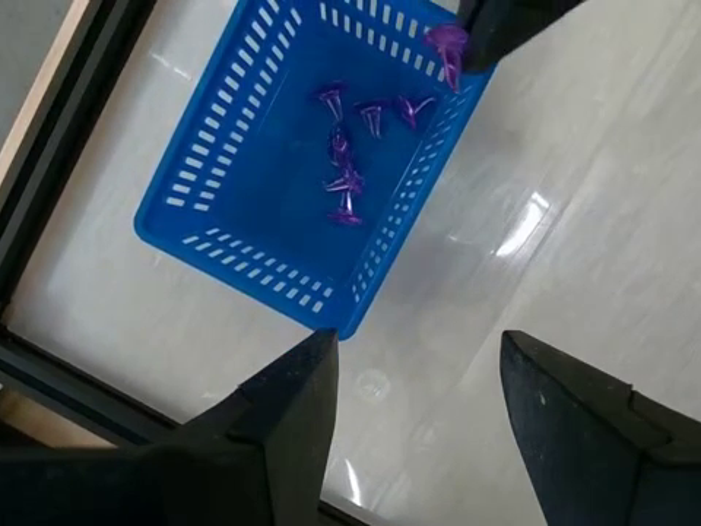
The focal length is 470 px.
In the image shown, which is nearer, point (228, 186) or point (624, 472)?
point (624, 472)

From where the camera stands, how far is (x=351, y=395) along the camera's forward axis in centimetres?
27.8

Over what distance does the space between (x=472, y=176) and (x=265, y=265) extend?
0.124 metres

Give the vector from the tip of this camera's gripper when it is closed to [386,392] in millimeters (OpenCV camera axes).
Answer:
(5, 56, 168)

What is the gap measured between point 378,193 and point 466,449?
15.8cm

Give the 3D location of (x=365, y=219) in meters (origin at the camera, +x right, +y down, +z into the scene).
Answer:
(0.009, -0.024, 0.263)

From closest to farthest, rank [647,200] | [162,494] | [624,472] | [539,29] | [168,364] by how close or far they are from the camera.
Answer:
[162,494] → [624,472] → [539,29] → [647,200] → [168,364]

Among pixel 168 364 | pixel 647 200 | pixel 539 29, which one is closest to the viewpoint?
pixel 539 29

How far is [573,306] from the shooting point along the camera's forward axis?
263 millimetres

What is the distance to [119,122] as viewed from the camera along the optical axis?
277 millimetres

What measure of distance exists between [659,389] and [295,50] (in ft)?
0.921

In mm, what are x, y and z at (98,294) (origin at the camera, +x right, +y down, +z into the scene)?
(-148, 19, 286)

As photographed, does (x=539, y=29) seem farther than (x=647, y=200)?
No

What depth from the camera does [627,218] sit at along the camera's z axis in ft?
0.841

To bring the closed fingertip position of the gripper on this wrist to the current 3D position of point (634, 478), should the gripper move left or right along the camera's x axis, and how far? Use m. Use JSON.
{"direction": "right", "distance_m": 0.020}

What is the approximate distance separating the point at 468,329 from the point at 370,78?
0.493ft

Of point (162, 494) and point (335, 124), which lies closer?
point (162, 494)

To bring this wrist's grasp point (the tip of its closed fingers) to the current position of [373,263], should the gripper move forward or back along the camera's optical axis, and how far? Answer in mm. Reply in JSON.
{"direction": "forward", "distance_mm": 124}

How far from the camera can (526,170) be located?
0.851ft

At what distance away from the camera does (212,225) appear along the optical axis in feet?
0.863

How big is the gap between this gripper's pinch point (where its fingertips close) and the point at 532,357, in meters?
0.028

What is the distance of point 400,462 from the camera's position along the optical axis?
0.279 metres

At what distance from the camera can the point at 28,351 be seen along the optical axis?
285 mm

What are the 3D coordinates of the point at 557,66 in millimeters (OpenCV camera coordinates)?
(114, -108, 254)

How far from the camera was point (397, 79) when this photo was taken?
0.837 ft

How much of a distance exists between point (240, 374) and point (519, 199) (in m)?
0.190

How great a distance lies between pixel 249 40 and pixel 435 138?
9.9cm
